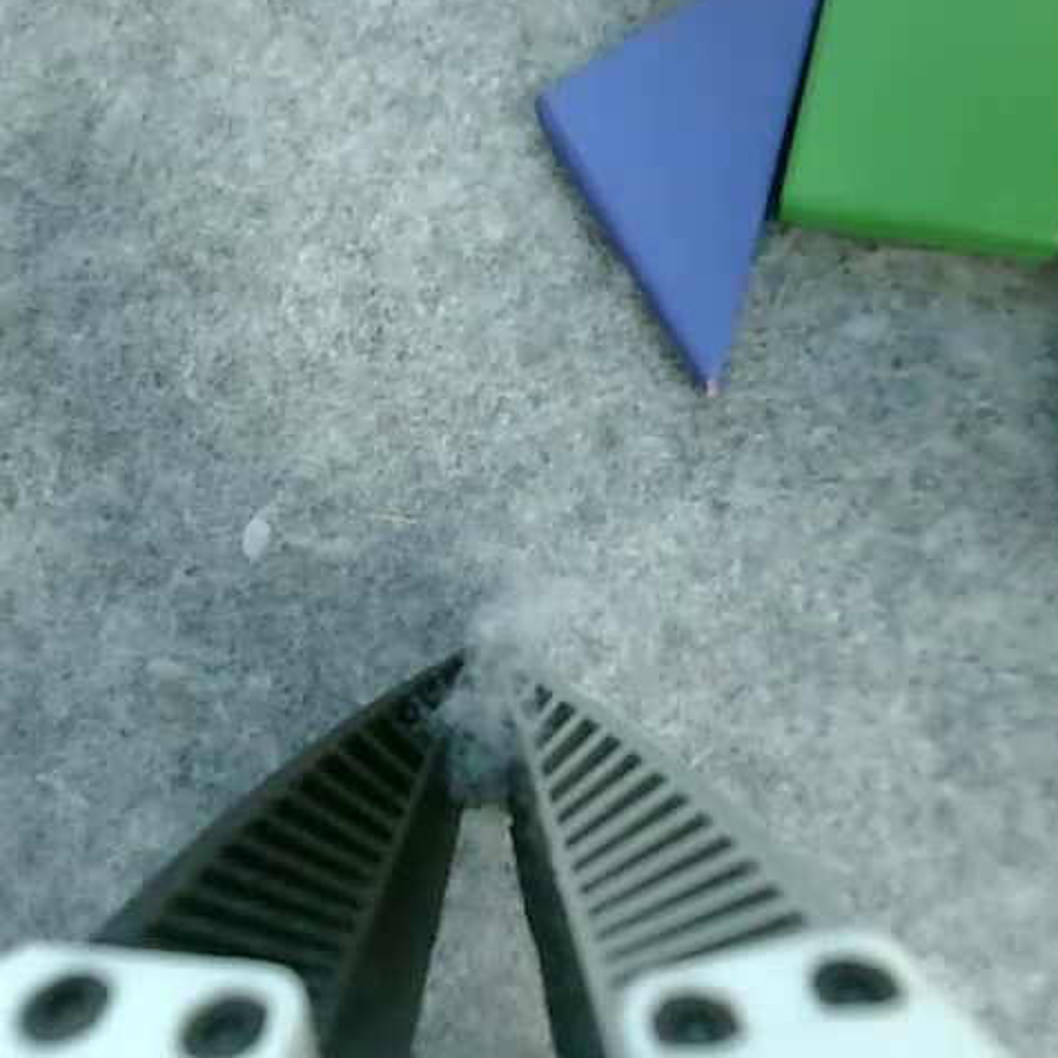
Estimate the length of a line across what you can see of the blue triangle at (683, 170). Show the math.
Actual size ≈ 3.2 cm
Endpoints: (549, 139), (777, 192)
Size in pixels = √((777 − 549)² + (192 − 139)²) = 234 px
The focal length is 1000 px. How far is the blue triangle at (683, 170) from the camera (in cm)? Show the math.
Distance from the camera = focal length × actual size ÷ size in pixels = 1000 × 3.2 ÷ 234 = 13.7 cm
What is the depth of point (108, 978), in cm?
7.2
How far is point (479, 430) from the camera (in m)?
0.14
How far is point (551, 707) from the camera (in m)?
0.12
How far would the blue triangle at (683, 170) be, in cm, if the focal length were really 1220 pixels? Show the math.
Distance from the camera = focal length × actual size ÷ size in pixels = 1220 × 3.2 ÷ 234 = 16.7 cm
